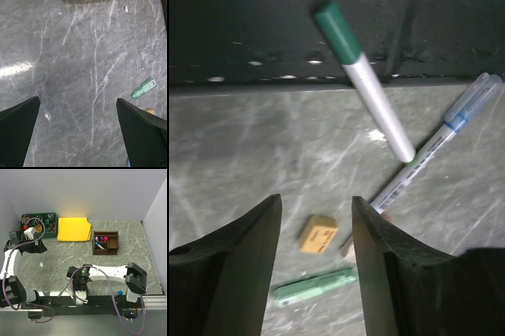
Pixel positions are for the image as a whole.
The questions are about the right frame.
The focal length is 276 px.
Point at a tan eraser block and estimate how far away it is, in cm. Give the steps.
Location: (319, 233)
Edge pixels: (308, 253), (328, 216)
Size in pixels = sqrt((328 - 308)^2 + (253 - 216)^2) = 42 px
Actual size ≈ 3.5 cm
Distance = focal length * actual size / size in pixels = 276 * 3.5 / 42 = 23.0 cm
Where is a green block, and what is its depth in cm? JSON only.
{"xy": [316, 287], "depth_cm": 26.7}
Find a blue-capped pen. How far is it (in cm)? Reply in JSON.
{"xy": [438, 140], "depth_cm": 19.6}
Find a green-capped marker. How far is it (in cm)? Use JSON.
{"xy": [365, 70], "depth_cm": 15.1}
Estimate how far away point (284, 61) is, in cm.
14.9
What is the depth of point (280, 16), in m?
0.14
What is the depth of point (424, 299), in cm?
4.6
